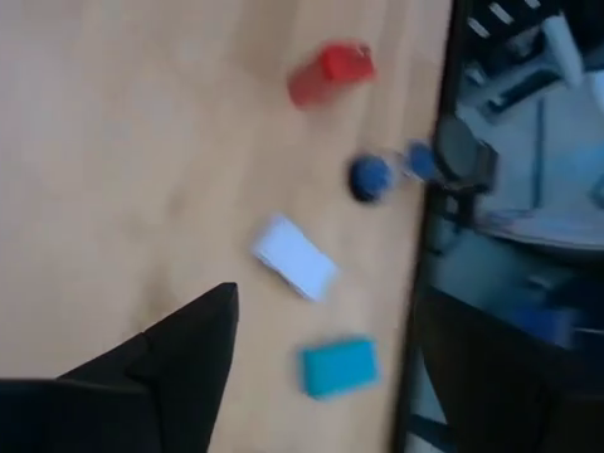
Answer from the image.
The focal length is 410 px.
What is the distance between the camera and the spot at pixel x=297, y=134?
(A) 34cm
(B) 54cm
A

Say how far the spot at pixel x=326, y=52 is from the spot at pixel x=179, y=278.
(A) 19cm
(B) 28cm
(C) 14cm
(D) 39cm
A

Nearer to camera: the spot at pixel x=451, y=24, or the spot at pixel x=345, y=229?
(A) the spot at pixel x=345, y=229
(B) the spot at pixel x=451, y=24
A

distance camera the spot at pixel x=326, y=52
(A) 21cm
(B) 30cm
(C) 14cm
B

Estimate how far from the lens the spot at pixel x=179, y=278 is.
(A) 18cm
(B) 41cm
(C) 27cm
C

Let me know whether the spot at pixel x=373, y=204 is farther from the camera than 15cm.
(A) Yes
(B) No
A

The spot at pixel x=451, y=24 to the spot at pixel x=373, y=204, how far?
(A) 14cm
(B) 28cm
B

